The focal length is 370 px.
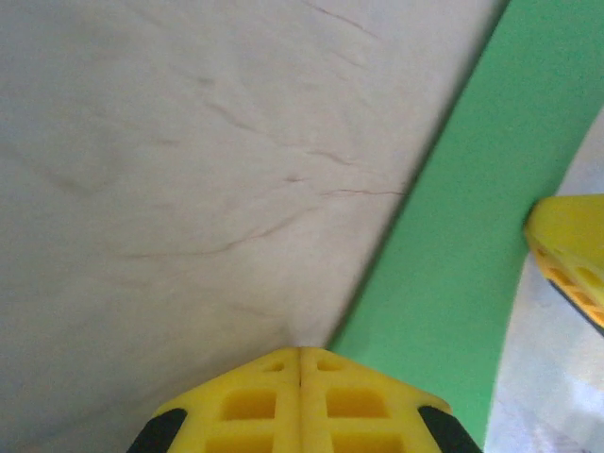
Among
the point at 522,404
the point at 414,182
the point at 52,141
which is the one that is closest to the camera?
the point at 52,141

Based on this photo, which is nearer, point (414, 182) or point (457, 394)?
point (414, 182)

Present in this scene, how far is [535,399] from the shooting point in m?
0.257

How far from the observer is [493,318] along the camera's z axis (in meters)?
0.161

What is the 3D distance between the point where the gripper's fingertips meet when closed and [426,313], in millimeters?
53

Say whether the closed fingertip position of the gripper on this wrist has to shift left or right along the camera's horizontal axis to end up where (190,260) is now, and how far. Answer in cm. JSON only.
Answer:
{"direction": "left", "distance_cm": 2.1}

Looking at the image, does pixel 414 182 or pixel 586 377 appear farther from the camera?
pixel 586 377

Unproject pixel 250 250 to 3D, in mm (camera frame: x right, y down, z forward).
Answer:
(-9, 5, 76)

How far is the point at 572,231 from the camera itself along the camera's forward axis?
133mm

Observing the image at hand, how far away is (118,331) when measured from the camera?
6.5 centimetres

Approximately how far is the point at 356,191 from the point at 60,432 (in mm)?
75

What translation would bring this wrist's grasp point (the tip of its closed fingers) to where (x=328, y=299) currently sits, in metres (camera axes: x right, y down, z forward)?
(0.007, -0.017, 0.002)

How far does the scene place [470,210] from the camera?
120 millimetres

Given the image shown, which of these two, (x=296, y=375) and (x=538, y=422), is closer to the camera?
(x=296, y=375)

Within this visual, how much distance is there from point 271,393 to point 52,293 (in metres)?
0.041

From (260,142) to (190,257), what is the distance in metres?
0.025

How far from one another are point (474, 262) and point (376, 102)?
0.262ft

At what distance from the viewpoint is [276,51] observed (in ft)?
0.214

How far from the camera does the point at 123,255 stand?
61mm

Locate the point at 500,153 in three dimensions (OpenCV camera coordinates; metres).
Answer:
(0.067, -0.025, 0.121)

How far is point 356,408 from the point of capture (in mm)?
72

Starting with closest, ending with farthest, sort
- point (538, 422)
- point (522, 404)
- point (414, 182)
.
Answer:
point (414, 182) < point (522, 404) < point (538, 422)

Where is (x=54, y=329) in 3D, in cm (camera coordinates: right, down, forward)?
(-3.9, 1.6, 5.9)

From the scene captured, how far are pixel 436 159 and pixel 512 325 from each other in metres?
0.124

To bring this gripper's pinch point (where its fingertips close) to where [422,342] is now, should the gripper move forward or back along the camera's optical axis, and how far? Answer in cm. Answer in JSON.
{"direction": "forward", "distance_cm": 3.6}

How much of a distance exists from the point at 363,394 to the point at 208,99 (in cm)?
6.1

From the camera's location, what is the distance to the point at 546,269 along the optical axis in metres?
0.153
